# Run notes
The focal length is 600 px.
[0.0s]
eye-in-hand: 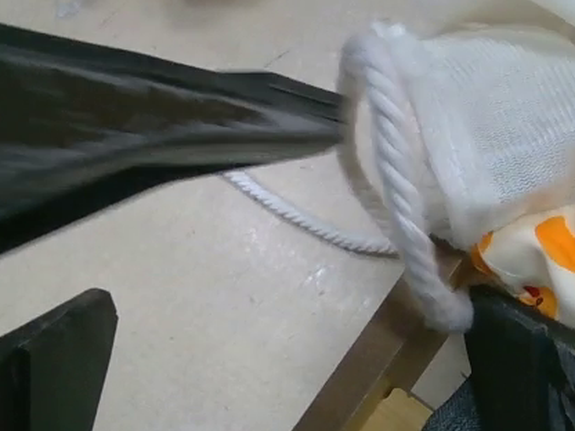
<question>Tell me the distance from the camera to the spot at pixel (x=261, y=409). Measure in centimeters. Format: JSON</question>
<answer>{"value_cm": 24.2}</answer>
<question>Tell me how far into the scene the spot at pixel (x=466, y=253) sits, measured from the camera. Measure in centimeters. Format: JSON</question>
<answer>{"value_cm": 12.7}</answer>
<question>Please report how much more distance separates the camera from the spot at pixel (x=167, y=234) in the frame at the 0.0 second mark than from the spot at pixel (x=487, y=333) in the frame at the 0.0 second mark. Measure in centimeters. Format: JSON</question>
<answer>{"value_cm": 15.2}</answer>
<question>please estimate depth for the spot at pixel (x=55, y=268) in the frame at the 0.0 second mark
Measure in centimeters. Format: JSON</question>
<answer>{"value_cm": 30.0}</answer>
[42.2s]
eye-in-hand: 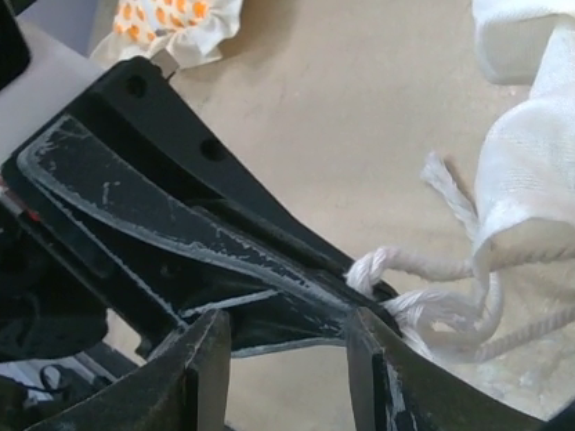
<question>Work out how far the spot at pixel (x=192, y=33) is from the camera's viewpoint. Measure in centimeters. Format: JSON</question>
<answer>{"value_cm": 50.4}</answer>
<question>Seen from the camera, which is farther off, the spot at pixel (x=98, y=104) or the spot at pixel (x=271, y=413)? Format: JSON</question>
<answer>{"value": "spot at pixel (x=271, y=413)"}</answer>
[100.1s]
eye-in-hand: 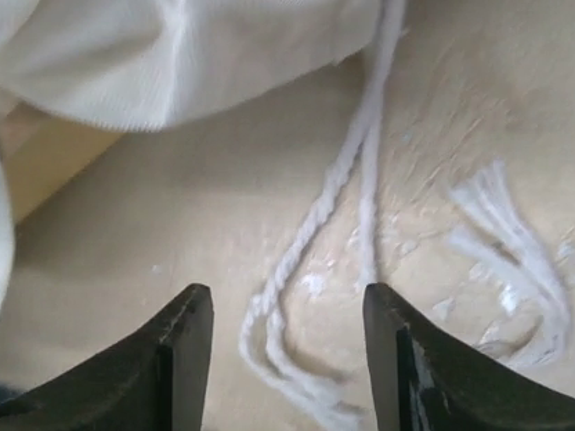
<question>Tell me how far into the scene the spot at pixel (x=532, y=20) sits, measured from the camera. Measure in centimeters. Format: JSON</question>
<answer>{"value_cm": 19.2}</answer>
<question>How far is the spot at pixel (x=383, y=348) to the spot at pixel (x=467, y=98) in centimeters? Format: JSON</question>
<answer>{"value_cm": 12.1}</answer>
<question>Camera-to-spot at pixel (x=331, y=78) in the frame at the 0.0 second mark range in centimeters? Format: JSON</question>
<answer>{"value_cm": 27.3}</answer>
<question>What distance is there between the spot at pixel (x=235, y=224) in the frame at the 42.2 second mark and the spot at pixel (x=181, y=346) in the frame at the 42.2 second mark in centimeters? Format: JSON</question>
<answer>{"value_cm": 8.6}</answer>
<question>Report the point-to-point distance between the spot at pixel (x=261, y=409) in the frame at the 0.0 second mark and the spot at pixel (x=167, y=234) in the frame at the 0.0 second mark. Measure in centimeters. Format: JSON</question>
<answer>{"value_cm": 9.2}</answer>
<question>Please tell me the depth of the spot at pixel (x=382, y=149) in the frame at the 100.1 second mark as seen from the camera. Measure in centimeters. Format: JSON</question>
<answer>{"value_cm": 22.5}</answer>
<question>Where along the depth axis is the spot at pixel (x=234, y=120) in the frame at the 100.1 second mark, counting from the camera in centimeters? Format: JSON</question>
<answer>{"value_cm": 24.9}</answer>
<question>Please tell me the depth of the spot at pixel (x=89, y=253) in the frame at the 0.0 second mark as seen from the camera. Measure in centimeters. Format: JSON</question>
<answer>{"value_cm": 29.5}</answer>
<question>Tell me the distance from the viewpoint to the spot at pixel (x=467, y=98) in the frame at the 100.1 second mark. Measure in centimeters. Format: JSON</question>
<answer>{"value_cm": 20.7}</answer>
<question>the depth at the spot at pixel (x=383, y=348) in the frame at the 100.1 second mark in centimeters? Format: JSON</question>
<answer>{"value_cm": 11.6}</answer>
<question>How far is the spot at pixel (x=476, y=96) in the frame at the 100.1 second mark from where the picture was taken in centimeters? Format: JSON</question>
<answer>{"value_cm": 20.6}</answer>
